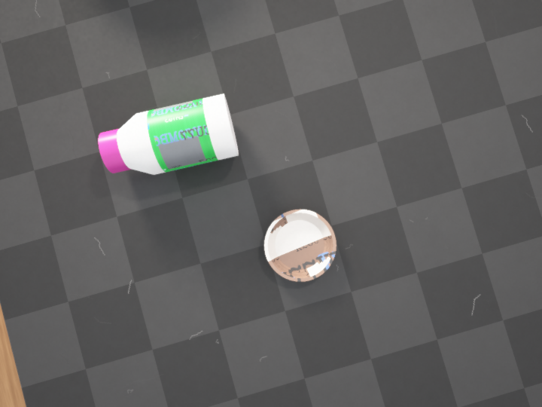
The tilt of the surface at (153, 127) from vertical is 79°.
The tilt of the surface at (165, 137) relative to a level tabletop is 11°.
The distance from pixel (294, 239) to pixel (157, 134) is 126 mm.
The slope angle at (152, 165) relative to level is 57°.
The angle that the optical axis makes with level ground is 87°.
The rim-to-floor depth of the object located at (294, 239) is 8 mm.
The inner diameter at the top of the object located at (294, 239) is 49 mm.
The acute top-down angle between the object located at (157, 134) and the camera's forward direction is 79°.
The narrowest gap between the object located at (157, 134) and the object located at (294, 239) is 54 mm.
